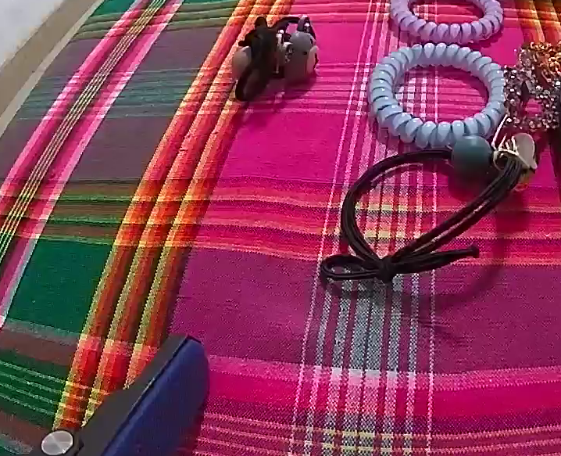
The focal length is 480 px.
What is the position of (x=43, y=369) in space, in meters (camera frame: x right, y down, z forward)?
(-0.077, 0.044, 0.134)

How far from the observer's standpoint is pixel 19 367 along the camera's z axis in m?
0.136

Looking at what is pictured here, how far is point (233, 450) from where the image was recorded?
0.359ft

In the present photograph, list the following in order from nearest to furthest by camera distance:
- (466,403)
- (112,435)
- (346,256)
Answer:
(112,435) < (466,403) < (346,256)

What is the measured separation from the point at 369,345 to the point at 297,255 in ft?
0.115

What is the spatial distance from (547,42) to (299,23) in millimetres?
109

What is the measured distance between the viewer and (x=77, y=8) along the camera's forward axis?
1453 mm

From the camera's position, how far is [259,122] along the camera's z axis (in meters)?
0.175

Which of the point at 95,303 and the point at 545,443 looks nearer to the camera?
the point at 545,443

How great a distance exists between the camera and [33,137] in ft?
0.669

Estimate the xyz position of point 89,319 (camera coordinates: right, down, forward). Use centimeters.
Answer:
(-6.1, 2.8, 14.1)

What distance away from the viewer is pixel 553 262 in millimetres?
118

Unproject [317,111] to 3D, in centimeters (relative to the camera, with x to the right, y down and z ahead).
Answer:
(1.3, -4.2, 17.2)

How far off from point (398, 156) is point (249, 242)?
54mm

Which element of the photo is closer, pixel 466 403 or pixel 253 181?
pixel 466 403

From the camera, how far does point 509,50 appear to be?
175mm

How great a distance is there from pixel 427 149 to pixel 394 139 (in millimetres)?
13

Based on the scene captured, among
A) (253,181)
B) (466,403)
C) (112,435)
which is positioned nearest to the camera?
(112,435)

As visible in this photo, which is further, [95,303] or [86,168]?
[86,168]

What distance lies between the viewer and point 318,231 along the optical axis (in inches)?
5.60

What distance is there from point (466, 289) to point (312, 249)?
0.148ft

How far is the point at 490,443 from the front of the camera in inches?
3.76

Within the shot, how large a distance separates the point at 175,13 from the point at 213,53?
0.058 meters
